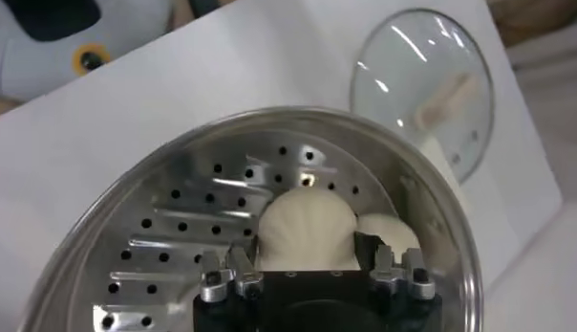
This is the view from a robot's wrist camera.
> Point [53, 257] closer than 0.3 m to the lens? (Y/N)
Y
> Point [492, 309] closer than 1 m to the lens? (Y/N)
Y
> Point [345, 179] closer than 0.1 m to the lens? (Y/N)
N
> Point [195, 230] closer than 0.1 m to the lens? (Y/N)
N
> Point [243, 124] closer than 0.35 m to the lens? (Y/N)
Y
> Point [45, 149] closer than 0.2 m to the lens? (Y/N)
N
